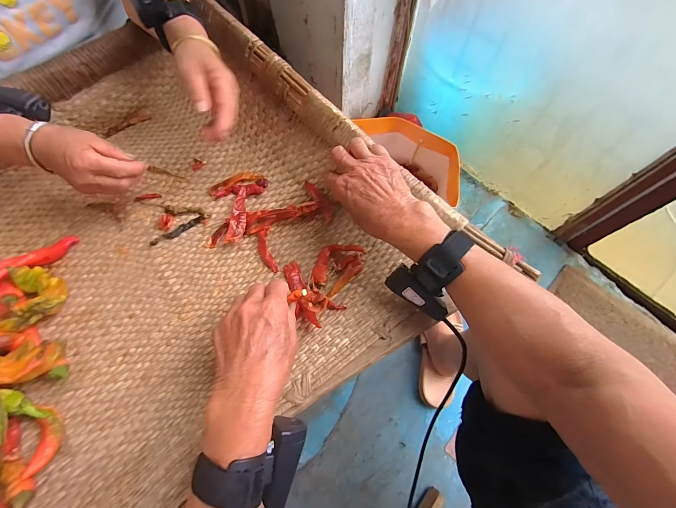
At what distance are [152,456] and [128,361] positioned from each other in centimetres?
11.1

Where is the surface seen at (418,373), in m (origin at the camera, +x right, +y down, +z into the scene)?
(0.187, 0.283, 0.726)

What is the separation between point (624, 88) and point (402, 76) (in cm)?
50.9

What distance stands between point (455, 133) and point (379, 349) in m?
0.786

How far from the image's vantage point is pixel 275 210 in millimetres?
430

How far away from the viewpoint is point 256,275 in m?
0.404

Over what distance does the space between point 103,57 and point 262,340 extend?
0.497m

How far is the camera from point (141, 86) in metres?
0.520

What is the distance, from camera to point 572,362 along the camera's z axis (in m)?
0.237

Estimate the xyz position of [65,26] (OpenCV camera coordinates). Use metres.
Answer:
(-0.416, -0.346, 0.470)

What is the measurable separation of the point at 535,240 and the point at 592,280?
174 mm

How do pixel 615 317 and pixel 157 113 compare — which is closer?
pixel 157 113

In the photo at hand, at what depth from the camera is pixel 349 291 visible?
383mm

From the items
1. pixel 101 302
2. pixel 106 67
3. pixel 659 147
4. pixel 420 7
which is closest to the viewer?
pixel 101 302

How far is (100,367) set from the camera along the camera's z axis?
1.173ft

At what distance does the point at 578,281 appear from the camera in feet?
2.662

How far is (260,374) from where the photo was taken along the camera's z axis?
25.0 centimetres

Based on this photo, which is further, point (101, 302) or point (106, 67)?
point (106, 67)

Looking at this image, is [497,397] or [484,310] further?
[497,397]

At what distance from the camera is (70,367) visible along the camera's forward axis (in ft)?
1.163

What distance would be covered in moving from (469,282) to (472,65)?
0.691 metres

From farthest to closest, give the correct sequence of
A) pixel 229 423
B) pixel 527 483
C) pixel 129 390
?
pixel 129 390 → pixel 527 483 → pixel 229 423

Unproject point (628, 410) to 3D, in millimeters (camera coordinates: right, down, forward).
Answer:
(183, 99, 196)
